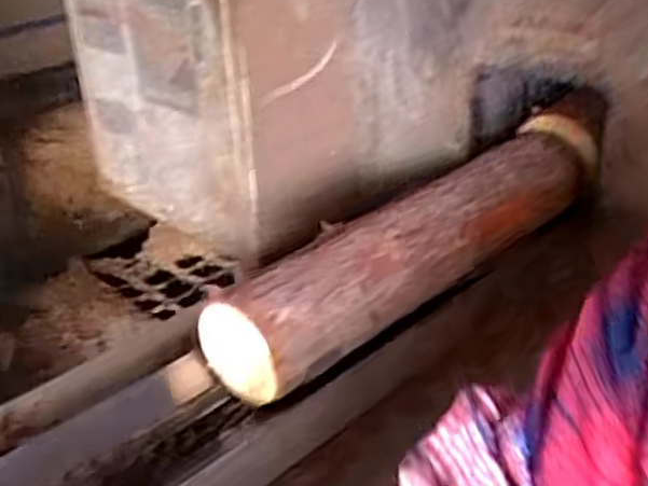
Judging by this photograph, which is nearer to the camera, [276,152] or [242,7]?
[242,7]

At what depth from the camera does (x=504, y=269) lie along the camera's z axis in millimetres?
807

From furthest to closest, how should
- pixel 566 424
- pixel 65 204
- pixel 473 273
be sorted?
pixel 65 204 → pixel 473 273 → pixel 566 424

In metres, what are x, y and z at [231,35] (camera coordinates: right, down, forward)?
(-0.108, -0.241, 0.904)

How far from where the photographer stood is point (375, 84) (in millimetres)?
1039

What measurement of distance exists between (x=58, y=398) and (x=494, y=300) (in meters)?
0.432

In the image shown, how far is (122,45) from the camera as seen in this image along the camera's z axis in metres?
1.079

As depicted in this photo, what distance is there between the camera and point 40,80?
94.31 inches

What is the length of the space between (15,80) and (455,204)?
74.56 inches

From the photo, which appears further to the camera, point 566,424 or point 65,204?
point 65,204

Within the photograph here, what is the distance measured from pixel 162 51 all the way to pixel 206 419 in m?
0.531

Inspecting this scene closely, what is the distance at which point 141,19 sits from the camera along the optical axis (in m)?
1.005

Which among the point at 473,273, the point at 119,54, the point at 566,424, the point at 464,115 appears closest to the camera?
the point at 566,424

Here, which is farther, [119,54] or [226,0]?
[119,54]

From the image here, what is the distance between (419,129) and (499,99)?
4.72 inches

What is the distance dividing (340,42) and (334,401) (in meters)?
0.524

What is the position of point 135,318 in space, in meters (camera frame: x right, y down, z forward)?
(-0.626, 0.250, 2.530)

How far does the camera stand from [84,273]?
2684 millimetres

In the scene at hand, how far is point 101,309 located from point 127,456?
1.991m

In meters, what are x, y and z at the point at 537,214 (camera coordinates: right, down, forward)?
(0.228, -0.030, 0.860)

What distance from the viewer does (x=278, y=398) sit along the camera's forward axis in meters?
0.653

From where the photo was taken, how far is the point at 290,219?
1048 millimetres

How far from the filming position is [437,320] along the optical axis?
74.8 centimetres
